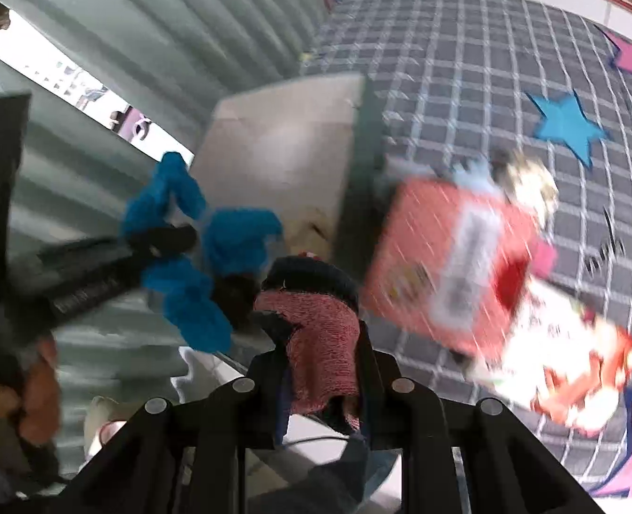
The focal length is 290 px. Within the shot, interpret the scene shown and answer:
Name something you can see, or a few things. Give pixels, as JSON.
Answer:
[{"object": "red box", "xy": [457, 262]}]

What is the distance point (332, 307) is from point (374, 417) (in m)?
0.043

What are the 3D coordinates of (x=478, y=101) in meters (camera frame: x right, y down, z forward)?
(0.207, -0.199, 0.291)

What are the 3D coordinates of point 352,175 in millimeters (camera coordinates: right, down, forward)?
(34, -76, 264)

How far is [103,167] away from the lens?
0.595m

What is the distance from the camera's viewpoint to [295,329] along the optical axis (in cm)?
9.9

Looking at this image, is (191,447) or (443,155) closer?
(191,447)

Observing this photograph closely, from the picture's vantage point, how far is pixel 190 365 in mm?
1049

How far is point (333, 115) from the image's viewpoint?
0.870ft

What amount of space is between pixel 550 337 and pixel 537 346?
1.3 centimetres

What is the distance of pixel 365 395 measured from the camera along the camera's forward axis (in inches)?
3.00

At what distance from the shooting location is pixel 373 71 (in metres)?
0.366

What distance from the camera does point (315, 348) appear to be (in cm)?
9.5

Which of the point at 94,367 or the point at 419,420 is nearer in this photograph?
the point at 419,420

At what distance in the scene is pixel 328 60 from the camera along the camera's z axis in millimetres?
409

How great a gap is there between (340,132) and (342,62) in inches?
9.50

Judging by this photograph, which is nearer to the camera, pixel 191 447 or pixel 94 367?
pixel 191 447

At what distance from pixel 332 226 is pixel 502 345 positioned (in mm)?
167
